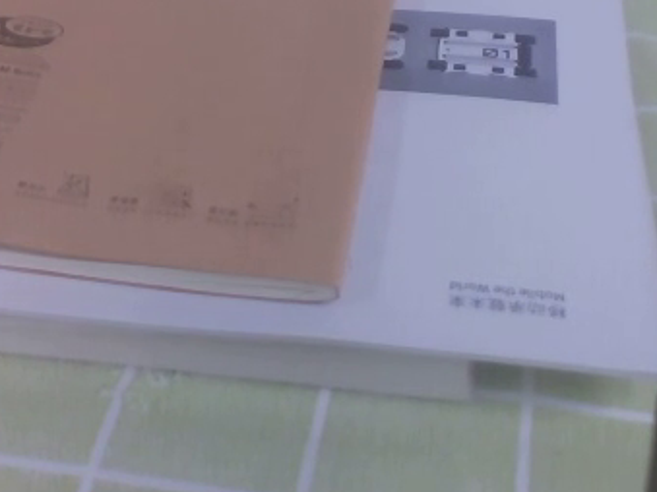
**Depth to point (617, 438), please. (in m) Roughly is fine. Answer in JSON.**
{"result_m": 0.27}

**Estimate, in the real 3D scene, the distance from the white book at pixel (526, 206) to point (70, 26). (in m) Roughly is fine. Answer in JSON.**
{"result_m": 0.14}

**Ranking point (70, 26) and point (156, 430) by distance from the camera, which comes out farther? Answer in JSON.**
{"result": "point (70, 26)"}

